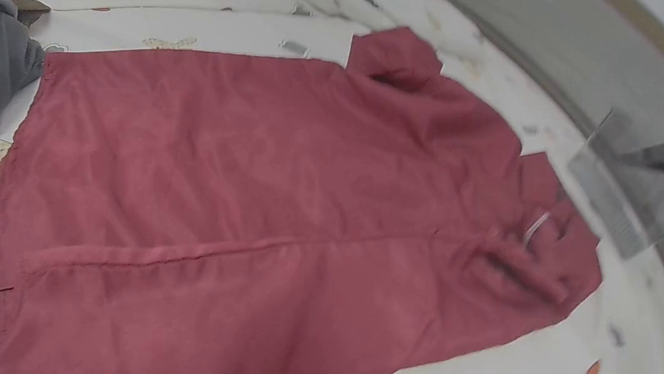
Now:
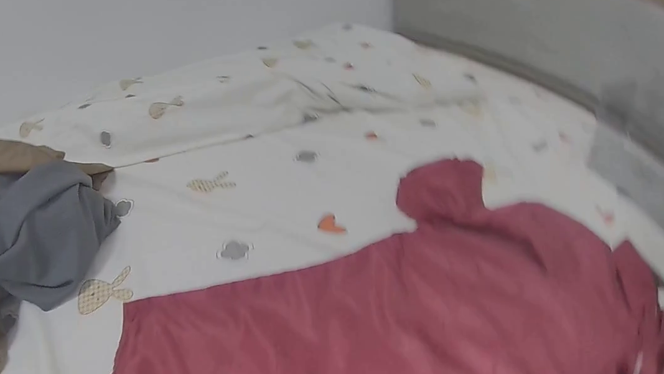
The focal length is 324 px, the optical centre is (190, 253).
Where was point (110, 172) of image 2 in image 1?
[45, 13]
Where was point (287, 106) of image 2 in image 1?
out of view
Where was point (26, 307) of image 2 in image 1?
out of view
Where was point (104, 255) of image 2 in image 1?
[16, 109]
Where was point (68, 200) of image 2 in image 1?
out of view
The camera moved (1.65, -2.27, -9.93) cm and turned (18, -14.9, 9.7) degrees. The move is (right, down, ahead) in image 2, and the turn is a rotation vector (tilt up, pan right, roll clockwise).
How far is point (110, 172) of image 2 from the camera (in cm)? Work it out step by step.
Match in image 1: (45, 13)
Lens distortion: too large to triangulate
Depth by eye: about 65.0 cm
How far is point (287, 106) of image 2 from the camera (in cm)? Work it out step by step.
Match in image 1: out of view, so can't triangulate
Depth by eye: about 61.7 cm
